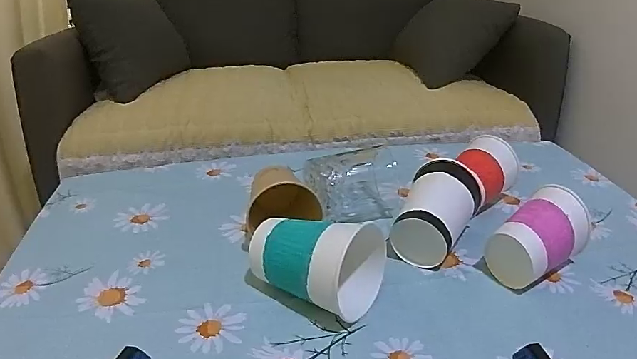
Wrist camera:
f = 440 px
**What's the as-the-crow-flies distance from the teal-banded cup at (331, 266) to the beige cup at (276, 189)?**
Just about 12.1 centimetres.

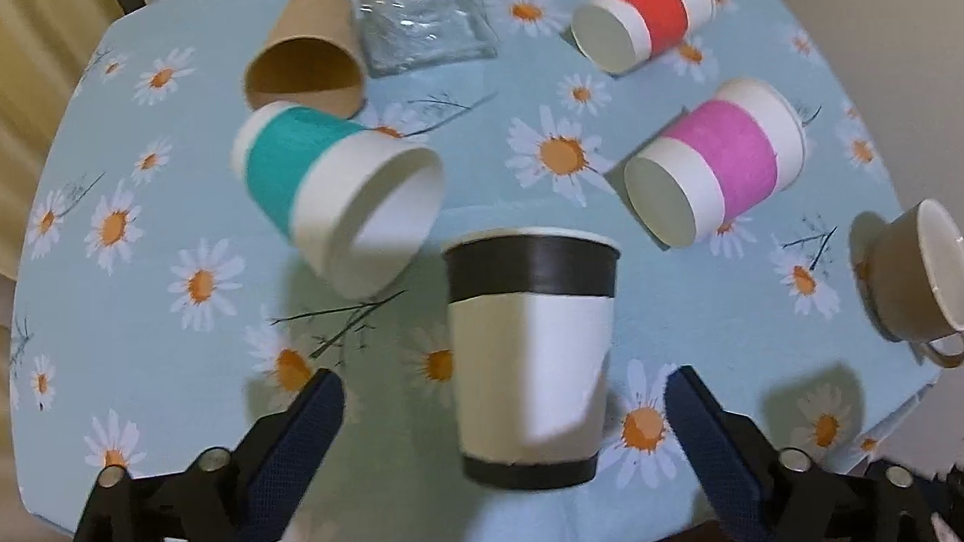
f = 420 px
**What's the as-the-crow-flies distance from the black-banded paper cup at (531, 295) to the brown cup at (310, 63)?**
Just about 18.5 centimetres.

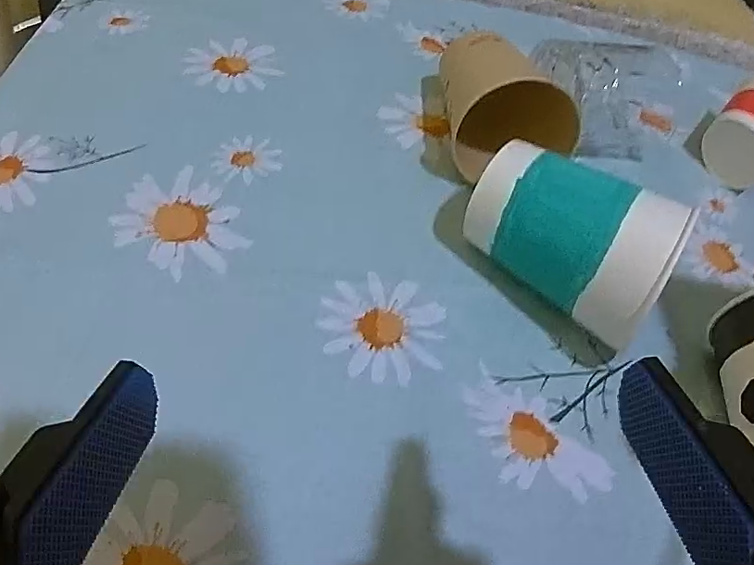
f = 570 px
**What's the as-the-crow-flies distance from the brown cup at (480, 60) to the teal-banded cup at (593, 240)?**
Just about 12.8 centimetres.

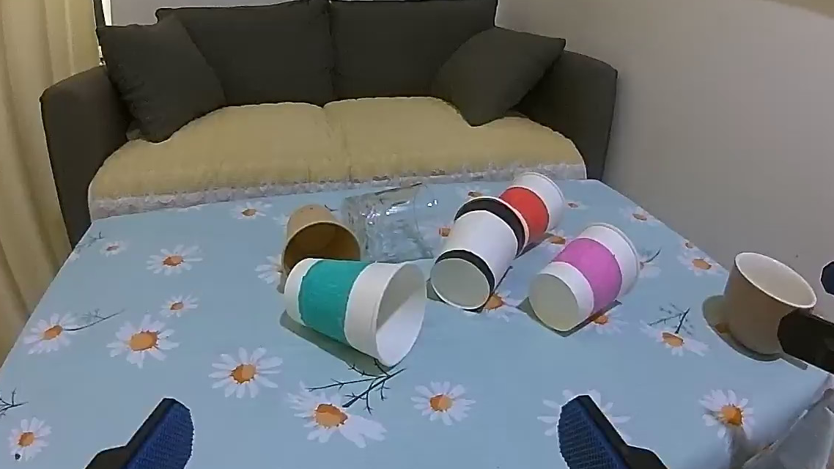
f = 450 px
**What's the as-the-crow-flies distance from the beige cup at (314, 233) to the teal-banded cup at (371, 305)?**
Just about 12.1 centimetres.

